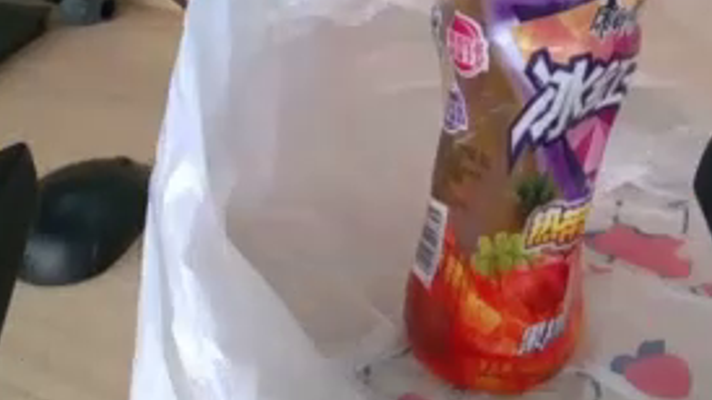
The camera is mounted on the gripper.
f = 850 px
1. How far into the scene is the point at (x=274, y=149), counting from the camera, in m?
0.343 meters.
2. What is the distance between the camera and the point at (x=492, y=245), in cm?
27.6 centimeters.
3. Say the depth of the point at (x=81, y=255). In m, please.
0.364 meters.
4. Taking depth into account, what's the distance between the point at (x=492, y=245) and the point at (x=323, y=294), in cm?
9.1 centimeters.
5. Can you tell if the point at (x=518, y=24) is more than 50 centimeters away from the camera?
No.
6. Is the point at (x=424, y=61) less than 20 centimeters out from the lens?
No.
